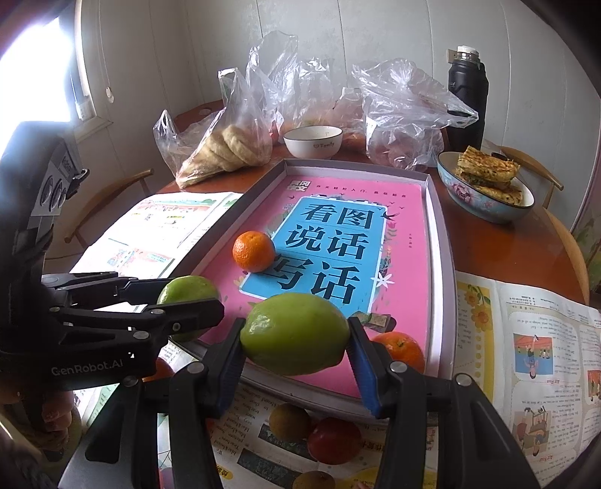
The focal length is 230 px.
Q: Identify whichever of the spot at (358, 308) and the spot at (173, 308) lies farther from the camera.
A: the spot at (358, 308)
Q: Which one is more in the foreground, the spot at (207, 322) or the spot at (276, 122)?
A: the spot at (207, 322)
Q: Tell me how far it is between the spot at (263, 323) and the spot at (207, 322). (Unit: centimeters)
A: roughly 5.5 cm
Q: Along the optical axis, what's the offset from the spot at (263, 323) to the spot at (248, 110) (centimeters)?
A: roughly 24.9 cm
